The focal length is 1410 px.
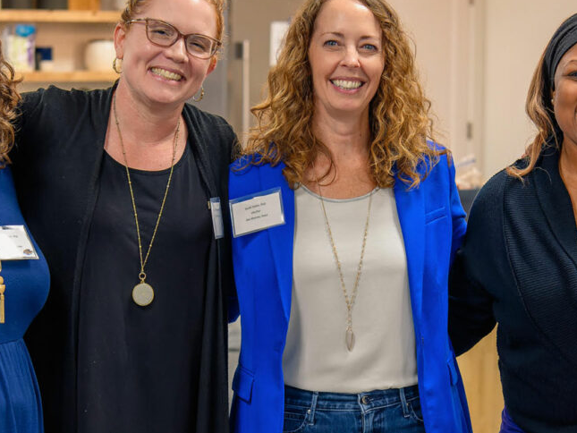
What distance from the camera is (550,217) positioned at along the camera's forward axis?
2.34 meters

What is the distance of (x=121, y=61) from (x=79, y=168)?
23 centimetres

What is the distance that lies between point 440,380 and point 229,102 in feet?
26.0

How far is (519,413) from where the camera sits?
235 centimetres

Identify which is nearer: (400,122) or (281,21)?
(400,122)

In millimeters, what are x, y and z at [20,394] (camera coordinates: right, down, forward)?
(-439, 292, 2347)

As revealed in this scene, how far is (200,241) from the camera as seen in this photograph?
243 centimetres

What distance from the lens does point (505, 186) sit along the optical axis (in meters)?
2.44

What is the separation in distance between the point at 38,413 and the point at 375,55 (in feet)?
2.72

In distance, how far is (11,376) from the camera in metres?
2.34

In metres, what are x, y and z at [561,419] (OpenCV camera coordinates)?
(0.45, 0.33, 2.27)

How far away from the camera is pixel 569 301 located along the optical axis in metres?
2.26

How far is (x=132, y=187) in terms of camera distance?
2.44m

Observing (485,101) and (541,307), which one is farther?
(485,101)

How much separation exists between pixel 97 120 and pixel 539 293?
0.82 m

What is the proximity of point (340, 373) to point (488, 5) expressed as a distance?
9.02 meters

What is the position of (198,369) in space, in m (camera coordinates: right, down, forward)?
(-0.15, 0.26, 2.44)

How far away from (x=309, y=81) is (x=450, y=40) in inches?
335

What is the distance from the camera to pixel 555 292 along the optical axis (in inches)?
89.4

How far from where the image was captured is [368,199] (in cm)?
241

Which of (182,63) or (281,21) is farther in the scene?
(281,21)
